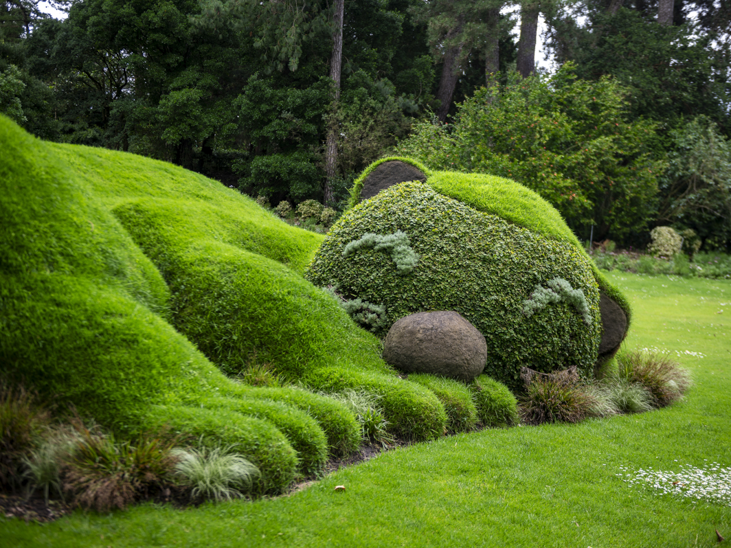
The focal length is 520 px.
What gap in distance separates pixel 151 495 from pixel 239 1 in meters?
24.4

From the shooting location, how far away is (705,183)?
2401 centimetres

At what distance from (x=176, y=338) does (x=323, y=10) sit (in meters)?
24.1

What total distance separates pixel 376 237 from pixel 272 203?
69.3 ft

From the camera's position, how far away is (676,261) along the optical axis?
2202 cm

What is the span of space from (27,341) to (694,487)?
6.03 metres

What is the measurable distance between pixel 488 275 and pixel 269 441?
163 inches

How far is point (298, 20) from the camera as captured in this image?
23182 millimetres

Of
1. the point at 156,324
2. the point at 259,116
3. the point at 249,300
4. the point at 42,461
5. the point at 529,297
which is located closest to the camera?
the point at 42,461

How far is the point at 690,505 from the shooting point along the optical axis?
4738 mm

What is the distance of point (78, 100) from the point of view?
30.1 meters

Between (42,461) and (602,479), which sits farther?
(602,479)

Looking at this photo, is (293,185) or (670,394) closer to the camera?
(670,394)

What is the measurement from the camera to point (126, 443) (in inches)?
138

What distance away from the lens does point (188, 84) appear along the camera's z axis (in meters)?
26.3

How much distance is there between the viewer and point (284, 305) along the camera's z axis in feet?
20.3

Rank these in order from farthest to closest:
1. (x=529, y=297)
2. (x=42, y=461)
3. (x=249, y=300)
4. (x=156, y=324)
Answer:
(x=529, y=297), (x=249, y=300), (x=156, y=324), (x=42, y=461)

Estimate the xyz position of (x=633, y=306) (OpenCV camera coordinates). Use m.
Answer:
(8.05, 0.98, 15.43)

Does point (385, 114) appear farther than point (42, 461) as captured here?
Yes

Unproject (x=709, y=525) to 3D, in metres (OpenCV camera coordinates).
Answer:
(2.93, 2.14, 4.37)

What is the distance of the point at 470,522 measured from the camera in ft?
13.2

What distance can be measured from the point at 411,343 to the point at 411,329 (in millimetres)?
174

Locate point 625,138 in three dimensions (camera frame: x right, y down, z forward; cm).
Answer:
(1122, -585, 2218)
